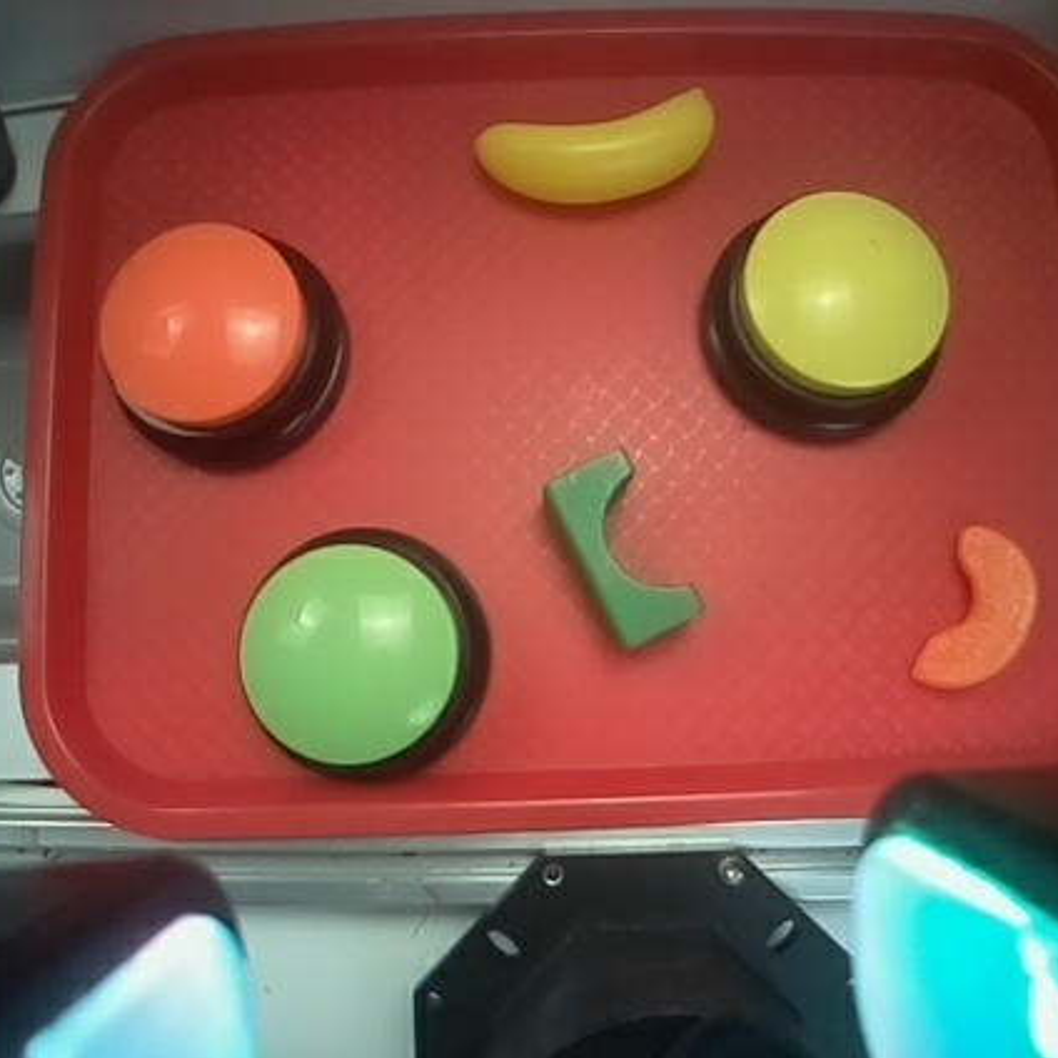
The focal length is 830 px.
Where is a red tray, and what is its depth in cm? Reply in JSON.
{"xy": [555, 752], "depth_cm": 29.0}
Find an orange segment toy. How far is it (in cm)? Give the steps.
Location: (981, 612)
Opposite edges: (957, 689), (1009, 541)
Apparent span = sqrt((1009 - 957)**2 + (689 - 541)**2) = 157 px
True span ~ 5.7 cm
Depth = focal length * true span / apparent span = 830 * 5.7 / 157 = 30.1 cm
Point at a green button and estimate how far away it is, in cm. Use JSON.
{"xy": [355, 655], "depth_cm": 25.0}
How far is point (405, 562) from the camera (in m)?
0.26
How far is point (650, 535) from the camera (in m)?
0.29
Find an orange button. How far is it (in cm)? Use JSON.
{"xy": [208, 330], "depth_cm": 26.6}
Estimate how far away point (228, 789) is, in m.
0.29
